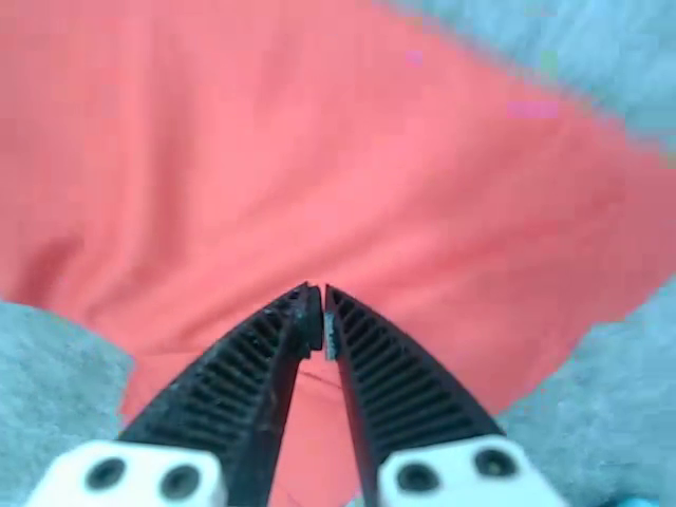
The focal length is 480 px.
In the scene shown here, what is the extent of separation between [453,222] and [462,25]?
0.213 ft

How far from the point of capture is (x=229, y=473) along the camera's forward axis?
3.01 inches

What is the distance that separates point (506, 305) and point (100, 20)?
174 mm

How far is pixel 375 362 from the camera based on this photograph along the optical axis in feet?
0.336

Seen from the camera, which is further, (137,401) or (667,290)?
(137,401)

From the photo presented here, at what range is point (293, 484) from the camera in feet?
0.739

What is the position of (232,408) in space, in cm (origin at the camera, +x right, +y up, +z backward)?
(-1.9, -3.0, -9.0)

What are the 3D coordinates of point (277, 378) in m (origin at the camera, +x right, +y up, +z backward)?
(-0.012, -0.029, -0.103)

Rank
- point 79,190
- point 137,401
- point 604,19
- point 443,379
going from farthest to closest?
point 137,401, point 79,190, point 604,19, point 443,379

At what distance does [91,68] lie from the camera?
0.162 metres

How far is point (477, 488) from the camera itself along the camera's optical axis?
7.1 centimetres

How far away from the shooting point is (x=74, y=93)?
0.166 meters

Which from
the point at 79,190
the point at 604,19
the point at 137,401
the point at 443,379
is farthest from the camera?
the point at 137,401

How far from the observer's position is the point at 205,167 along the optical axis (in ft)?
0.566

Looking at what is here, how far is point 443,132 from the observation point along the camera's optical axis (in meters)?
0.164

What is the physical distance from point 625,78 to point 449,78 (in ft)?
0.184

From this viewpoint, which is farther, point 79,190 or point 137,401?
point 137,401

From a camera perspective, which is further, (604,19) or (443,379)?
(604,19)

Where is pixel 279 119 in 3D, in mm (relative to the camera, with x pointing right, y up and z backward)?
(-18, 43, -165)

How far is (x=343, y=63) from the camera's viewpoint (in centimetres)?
15.7

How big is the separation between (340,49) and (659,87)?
0.340 ft

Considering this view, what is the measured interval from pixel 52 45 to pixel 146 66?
0.032m

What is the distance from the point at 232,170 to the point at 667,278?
0.164 m
